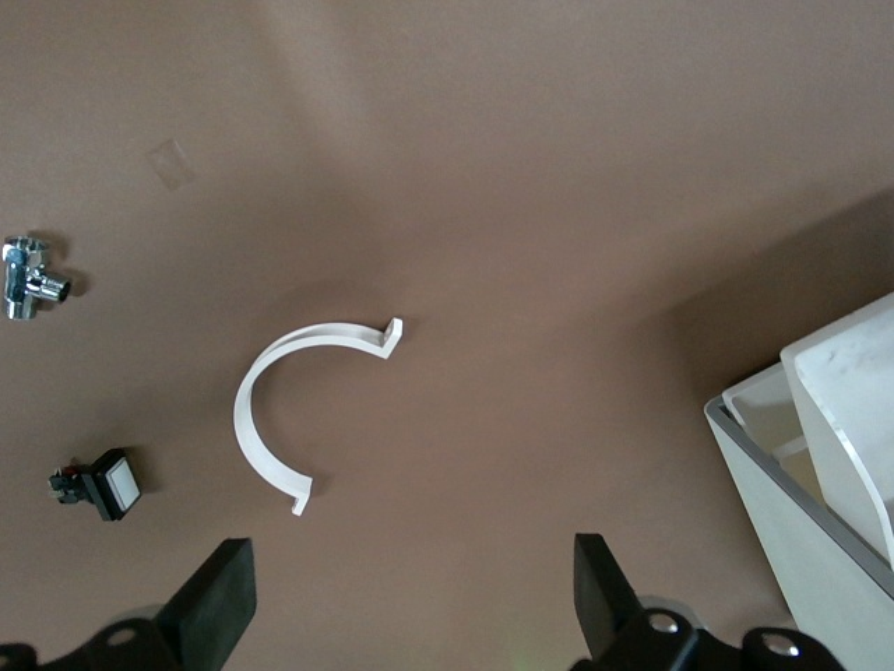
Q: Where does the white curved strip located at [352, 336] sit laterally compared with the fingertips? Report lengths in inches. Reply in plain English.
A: The left-right offset of the white curved strip located at [352, 336] with respect to the end effector is 2.6 inches left.
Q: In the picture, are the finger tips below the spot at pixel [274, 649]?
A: No.
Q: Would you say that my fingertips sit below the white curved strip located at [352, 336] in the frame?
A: Yes.
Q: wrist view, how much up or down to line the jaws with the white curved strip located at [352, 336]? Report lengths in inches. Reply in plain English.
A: In the gripper frame, the vertical correction needed to align with the white curved strip located at [352, 336] is 1.7 inches up.
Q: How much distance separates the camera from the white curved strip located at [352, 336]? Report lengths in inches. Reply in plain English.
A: The estimated depth of the white curved strip located at [352, 336] from the camera is 16.5 inches.
